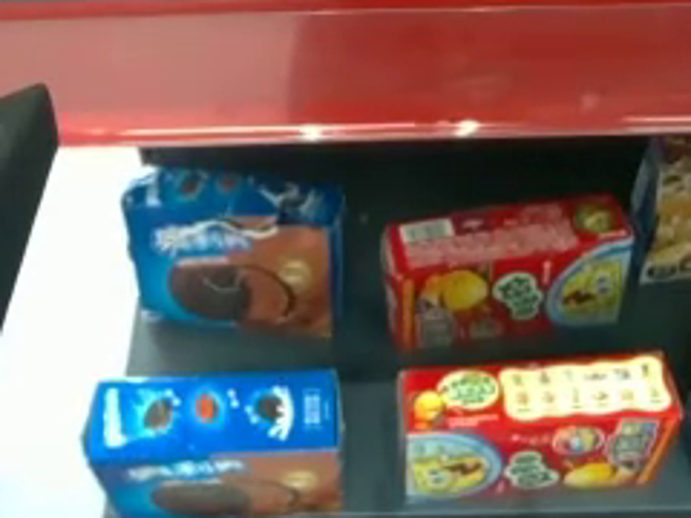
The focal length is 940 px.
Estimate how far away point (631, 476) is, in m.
0.53
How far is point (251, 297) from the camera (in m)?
0.60
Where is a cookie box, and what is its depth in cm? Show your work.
Location: (528, 427)
Endpoints: (407, 436), (680, 418)
Size in pixels = sqrt((680 - 407)^2 + (436 - 418)^2) = 274 px
True size: about 14.6 cm
Depth = focal length * true size / size in pixels = 940 * 14.6 / 274 = 50.1 cm
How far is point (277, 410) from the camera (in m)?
0.50
